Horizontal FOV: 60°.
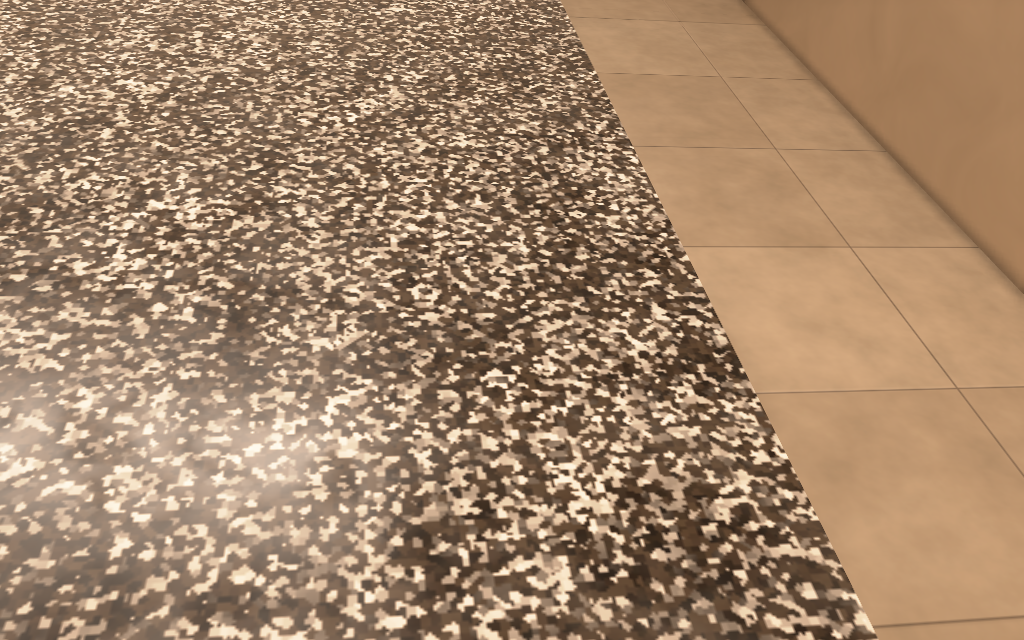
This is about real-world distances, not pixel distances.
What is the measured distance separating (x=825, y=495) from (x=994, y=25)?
4.380 feet

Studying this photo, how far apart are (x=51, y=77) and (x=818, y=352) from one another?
5.095 ft

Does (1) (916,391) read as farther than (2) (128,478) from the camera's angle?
Yes

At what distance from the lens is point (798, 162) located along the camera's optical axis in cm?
247.7

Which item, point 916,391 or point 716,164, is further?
point 716,164

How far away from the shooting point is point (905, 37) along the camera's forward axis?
8.160ft

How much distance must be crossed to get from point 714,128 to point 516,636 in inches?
97.58

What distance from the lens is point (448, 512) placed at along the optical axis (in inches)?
12.75

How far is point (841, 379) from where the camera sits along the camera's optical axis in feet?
5.733

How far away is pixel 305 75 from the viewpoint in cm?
61.0

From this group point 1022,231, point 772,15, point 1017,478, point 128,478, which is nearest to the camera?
point 128,478

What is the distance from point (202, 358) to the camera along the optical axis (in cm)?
37.7

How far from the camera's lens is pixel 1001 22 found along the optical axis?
6.921 ft

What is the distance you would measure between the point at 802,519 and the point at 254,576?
0.652ft

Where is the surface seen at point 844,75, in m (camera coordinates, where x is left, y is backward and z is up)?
(-1.044, -2.808, 0.767)

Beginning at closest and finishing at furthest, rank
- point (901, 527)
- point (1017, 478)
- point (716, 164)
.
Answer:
point (901, 527) < point (1017, 478) < point (716, 164)

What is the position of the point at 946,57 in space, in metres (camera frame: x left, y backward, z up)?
(-1.123, -2.312, 0.678)

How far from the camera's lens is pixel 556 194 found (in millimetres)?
512

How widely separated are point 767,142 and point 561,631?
8.061ft

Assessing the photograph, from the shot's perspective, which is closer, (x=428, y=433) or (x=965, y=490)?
(x=428, y=433)

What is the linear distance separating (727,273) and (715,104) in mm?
930

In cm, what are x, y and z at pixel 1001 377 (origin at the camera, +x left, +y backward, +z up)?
(-98.3, -179.7, -11.6)

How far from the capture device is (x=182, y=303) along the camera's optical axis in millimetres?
405
